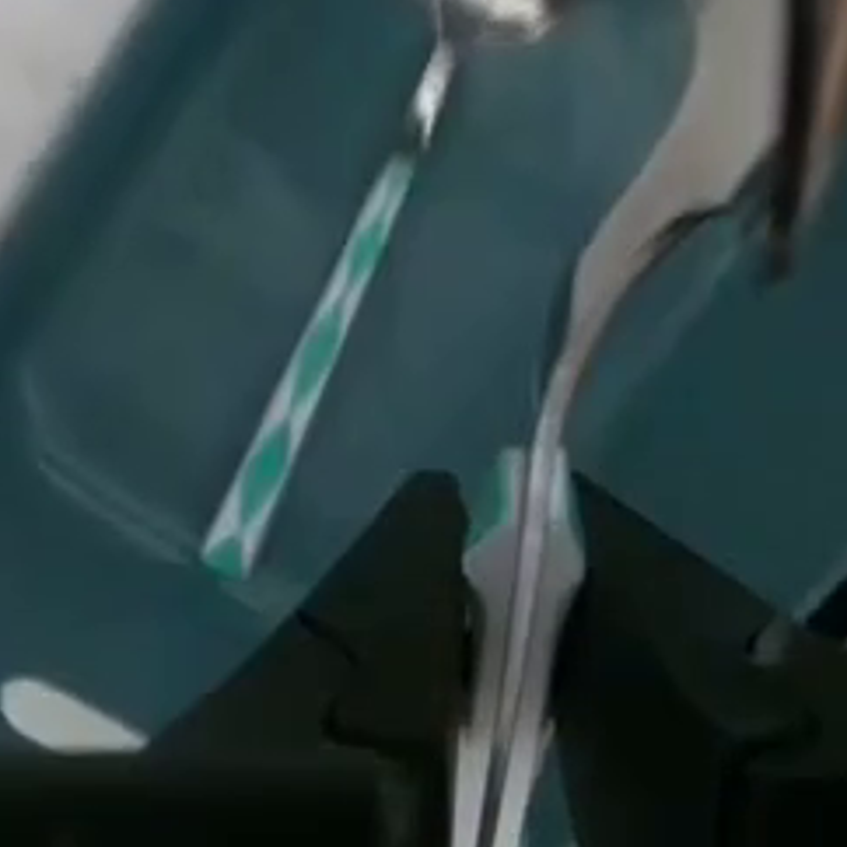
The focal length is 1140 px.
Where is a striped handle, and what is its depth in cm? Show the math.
Pixel: (271, 460)
Edge pixels: (219, 573), (394, 156)
Apparent size = √((394 − 219)² + (573 − 156)²) = 452 px
Physical size ≈ 10.2 cm
Distance = focal length × physical size / apparent size = 1140 × 10.2 / 452 = 25.7 cm
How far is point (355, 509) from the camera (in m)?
0.255
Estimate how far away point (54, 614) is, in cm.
22.4
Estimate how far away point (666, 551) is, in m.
0.086
